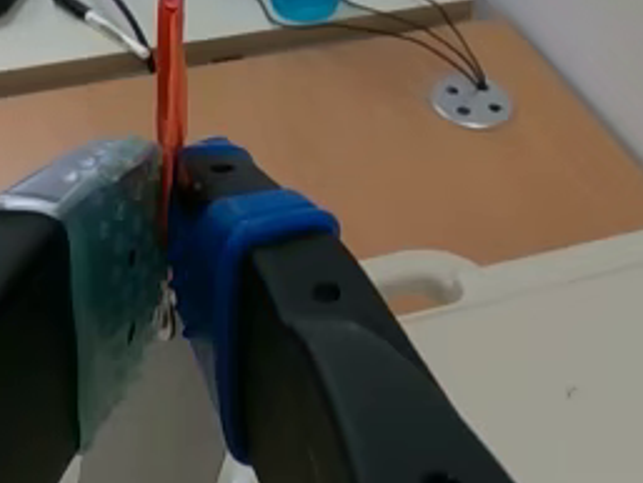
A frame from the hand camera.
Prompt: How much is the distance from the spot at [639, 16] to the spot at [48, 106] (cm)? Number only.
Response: 50.9

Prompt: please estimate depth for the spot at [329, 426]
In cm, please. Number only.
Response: 7.6

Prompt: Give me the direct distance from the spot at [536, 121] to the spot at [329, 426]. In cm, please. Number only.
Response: 83.9

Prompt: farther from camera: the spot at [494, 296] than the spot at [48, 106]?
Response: No.

